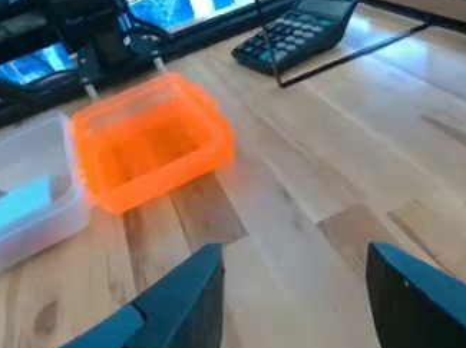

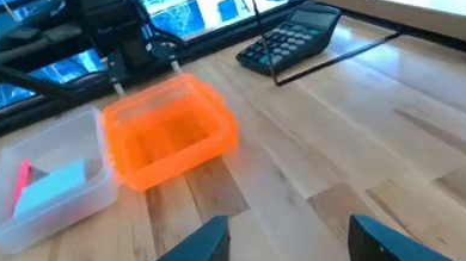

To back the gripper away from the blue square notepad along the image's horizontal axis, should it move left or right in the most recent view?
right
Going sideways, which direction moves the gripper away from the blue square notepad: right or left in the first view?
right
